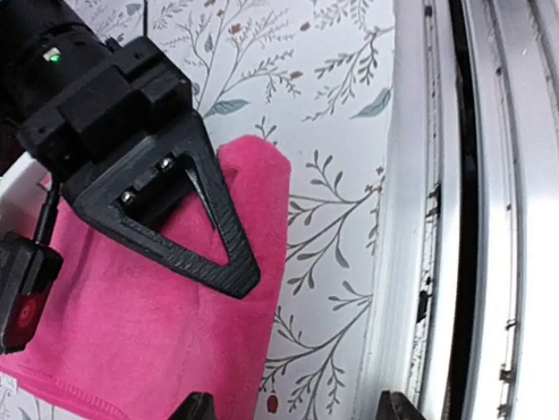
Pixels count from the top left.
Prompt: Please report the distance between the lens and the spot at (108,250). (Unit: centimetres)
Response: 20.3 cm from the camera.

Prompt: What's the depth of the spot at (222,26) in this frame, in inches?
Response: The depth is 10.7 in.

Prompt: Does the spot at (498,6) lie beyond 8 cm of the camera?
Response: Yes.

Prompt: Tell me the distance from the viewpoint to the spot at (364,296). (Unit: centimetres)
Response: About 16.3 cm.

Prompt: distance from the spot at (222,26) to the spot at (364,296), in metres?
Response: I'd say 0.223 m.

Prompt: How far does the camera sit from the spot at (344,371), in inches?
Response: Maybe 6.1 in.

